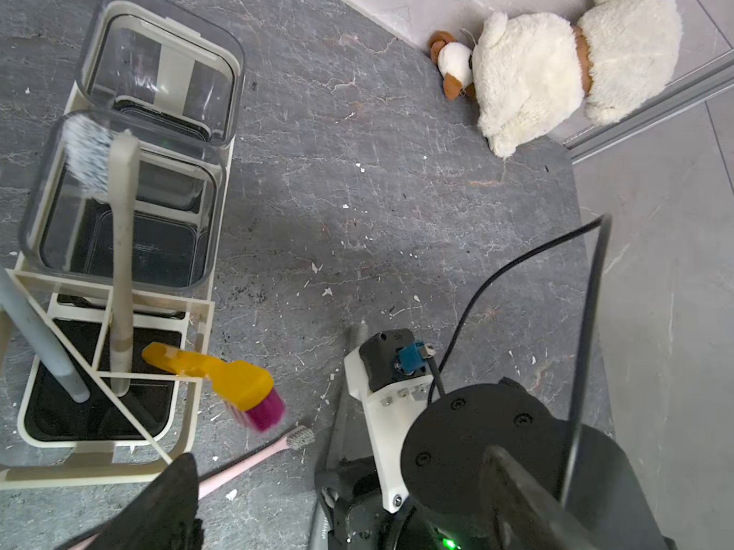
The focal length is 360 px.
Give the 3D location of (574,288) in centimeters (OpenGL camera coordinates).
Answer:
(32.5, -2.0, -59.3)

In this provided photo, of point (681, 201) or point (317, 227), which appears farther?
point (681, 201)

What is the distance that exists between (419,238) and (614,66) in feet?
1.005

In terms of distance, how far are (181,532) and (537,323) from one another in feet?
1.682

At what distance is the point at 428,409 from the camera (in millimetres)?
140

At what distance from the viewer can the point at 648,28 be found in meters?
0.431

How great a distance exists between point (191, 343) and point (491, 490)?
0.768ft

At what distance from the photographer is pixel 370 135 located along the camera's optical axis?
41.6 centimetres

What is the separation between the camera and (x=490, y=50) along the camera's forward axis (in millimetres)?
464

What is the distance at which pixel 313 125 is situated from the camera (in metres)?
0.372

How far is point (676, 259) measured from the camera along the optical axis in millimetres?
590

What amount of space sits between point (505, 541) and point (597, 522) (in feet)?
0.100

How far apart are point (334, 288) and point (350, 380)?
0.399ft

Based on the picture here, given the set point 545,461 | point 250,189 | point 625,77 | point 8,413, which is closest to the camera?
point 545,461

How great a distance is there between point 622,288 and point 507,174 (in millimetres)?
285

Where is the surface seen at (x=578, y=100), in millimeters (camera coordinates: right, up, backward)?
(270, 212, -482)

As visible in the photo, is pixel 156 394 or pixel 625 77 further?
pixel 625 77

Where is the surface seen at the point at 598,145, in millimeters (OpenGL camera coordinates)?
(424, 225, -694)

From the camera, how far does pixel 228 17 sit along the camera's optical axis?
34.6 centimetres

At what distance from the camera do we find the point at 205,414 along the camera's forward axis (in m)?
0.255

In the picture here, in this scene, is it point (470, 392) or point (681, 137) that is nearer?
point (470, 392)

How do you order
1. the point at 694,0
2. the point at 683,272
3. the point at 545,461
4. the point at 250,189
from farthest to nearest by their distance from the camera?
the point at 683,272 → the point at 694,0 → the point at 250,189 → the point at 545,461

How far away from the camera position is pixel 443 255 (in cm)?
43.8
